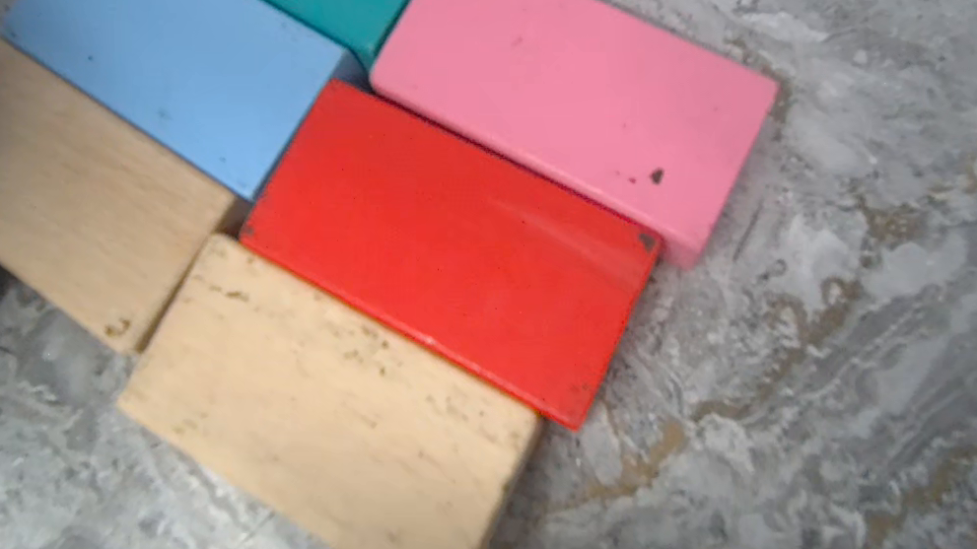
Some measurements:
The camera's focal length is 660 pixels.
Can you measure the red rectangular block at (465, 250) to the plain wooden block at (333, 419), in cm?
3.0 centimeters.

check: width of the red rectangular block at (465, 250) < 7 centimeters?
Yes.

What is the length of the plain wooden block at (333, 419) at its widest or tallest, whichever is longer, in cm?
5.8 centimeters.

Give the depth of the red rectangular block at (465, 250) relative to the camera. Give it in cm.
10.0 centimeters.

